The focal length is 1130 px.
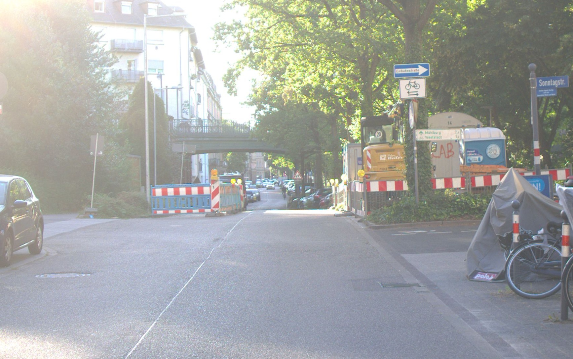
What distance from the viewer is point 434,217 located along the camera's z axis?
2487 centimetres

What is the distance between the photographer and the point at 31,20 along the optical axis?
42.2m

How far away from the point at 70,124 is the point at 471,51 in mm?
15619

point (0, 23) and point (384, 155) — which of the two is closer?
point (384, 155)

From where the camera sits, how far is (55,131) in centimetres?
4152

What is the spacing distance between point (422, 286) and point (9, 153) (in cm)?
2972

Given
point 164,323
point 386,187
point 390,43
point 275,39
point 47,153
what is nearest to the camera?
point 164,323

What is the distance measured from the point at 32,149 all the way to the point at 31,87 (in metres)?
4.19

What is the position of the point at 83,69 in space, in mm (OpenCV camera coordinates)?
(-7790, -4186, 43572)

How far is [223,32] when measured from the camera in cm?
4036

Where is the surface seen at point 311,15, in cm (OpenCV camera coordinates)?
(89, -574, 3987)

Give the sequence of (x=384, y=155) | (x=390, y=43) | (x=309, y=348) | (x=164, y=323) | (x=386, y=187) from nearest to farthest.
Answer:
(x=309, y=348) → (x=164, y=323) → (x=386, y=187) → (x=384, y=155) → (x=390, y=43)

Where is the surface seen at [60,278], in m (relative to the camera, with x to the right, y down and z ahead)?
(-3.22, 1.40, 16.20)

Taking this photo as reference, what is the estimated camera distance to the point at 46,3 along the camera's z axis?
4703cm

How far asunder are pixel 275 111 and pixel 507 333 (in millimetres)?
68665

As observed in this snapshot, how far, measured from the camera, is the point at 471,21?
3727 centimetres

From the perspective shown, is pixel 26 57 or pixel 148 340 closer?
pixel 148 340

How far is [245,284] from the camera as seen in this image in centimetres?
1447

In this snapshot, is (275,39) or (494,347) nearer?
(494,347)

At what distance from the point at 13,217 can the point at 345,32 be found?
22.2 meters

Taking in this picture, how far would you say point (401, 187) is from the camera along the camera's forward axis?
91.2ft

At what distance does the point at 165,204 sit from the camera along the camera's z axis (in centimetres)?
4177

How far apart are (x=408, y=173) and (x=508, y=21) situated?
14.0 metres
